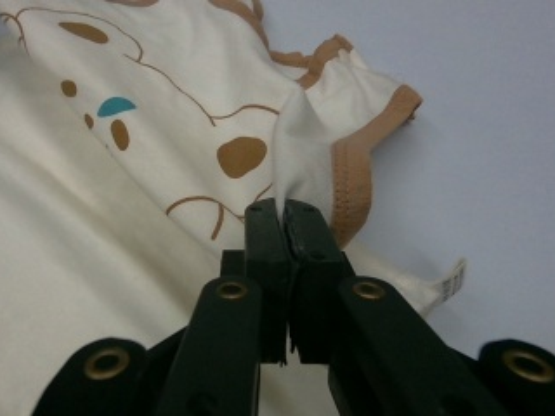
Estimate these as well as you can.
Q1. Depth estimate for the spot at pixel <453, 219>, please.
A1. 17.5 centimetres

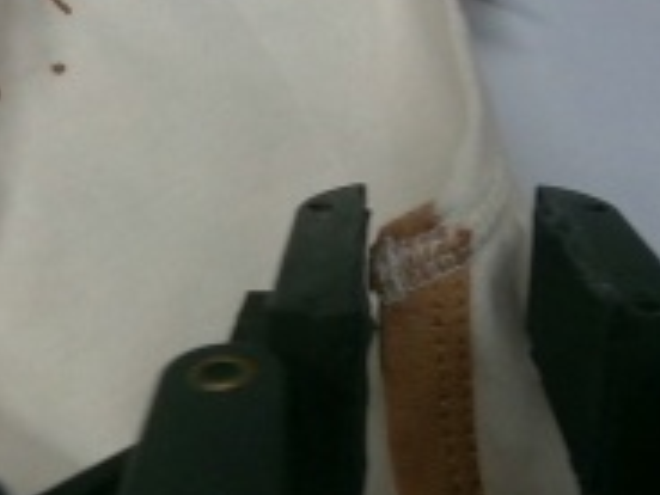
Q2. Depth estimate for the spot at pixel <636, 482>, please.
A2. 7.3 centimetres

